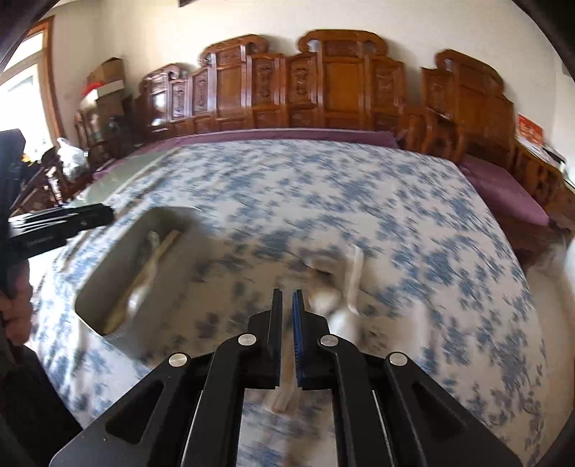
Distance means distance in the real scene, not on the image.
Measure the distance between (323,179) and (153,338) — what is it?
15.62 inches

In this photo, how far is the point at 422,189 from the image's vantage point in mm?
388

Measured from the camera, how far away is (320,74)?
97.6 cm

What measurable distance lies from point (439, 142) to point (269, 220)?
0.801 metres

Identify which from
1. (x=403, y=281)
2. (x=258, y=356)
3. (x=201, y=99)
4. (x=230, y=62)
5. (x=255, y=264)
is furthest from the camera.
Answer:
(x=201, y=99)

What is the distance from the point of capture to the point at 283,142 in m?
0.619

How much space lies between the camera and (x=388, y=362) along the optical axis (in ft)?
0.210

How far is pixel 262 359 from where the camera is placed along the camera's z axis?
0.070 metres

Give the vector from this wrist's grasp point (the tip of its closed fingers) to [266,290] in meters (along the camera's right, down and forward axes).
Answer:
(-0.023, 0.018, 0.117)

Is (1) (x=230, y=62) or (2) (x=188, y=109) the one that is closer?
(1) (x=230, y=62)

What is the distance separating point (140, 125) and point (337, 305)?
2.157 meters

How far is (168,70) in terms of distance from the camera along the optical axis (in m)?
1.143

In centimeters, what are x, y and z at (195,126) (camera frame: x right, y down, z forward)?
(-65.3, -84.1, 134.5)

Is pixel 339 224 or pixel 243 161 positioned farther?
pixel 243 161

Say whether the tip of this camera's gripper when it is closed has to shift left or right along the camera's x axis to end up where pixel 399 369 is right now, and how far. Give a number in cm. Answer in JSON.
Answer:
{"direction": "right", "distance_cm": 3.8}

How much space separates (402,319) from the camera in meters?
0.202

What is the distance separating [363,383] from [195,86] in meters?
1.753

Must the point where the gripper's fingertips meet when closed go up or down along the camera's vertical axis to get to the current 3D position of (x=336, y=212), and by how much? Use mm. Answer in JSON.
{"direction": "up", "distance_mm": 84}

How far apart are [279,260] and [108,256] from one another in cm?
24.4

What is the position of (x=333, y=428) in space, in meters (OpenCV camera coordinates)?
(0.039, 0.154, 0.133)

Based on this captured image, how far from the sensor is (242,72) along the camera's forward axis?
1073 millimetres

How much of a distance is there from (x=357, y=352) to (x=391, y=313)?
167 millimetres

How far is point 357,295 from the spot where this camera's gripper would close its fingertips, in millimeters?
128

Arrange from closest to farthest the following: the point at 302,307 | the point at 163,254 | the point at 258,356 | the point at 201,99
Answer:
the point at 258,356 → the point at 302,307 → the point at 163,254 → the point at 201,99

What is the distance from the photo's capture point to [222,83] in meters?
1.143

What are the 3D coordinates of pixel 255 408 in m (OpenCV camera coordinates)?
(-0.027, 0.144, 0.151)

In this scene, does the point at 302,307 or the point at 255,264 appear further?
the point at 255,264
